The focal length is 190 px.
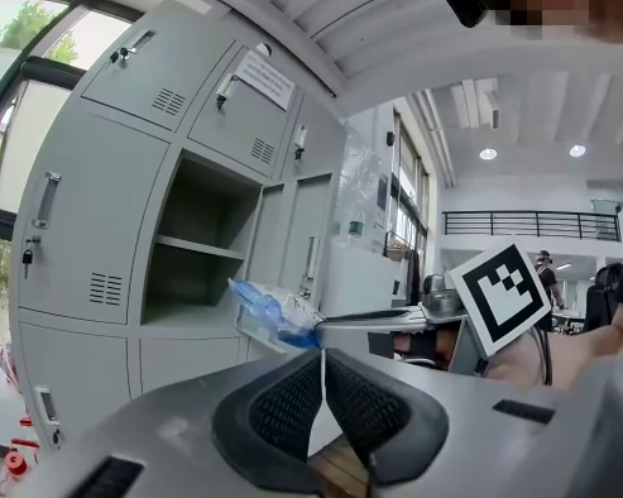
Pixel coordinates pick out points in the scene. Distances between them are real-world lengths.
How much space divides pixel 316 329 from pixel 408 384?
0.394ft

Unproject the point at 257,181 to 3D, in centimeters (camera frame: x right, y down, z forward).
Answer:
(-15.8, -19.7, 53.0)

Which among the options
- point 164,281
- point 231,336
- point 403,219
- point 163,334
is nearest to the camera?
point 163,334

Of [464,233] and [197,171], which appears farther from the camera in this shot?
[464,233]

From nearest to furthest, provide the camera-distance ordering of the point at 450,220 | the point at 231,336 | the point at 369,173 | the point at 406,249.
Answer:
1. the point at 231,336
2. the point at 369,173
3. the point at 406,249
4. the point at 450,220

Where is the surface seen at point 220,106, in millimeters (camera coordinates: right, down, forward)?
(-247, -386, 425)

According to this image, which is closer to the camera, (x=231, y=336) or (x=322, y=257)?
(x=322, y=257)

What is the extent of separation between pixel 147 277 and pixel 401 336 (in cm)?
48.7

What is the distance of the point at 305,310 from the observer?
0.595 ft

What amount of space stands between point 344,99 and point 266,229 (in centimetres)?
164.2

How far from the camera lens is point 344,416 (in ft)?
0.26

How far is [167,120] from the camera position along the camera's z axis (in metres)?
0.34

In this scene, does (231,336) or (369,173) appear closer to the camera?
(231,336)

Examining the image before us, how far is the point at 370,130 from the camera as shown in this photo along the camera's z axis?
1.93m

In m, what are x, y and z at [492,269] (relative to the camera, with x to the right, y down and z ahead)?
(0.124, 0.013, 0.100)

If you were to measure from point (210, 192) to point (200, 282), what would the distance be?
39.4 cm

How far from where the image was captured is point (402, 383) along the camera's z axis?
6.2 cm

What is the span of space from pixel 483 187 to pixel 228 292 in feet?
26.93

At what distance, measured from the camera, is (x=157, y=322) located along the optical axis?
371 millimetres

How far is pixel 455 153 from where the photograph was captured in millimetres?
4737

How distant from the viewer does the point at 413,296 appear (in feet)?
7.35

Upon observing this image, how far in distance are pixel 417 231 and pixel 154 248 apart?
5124mm

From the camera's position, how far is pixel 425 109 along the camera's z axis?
349.9 cm
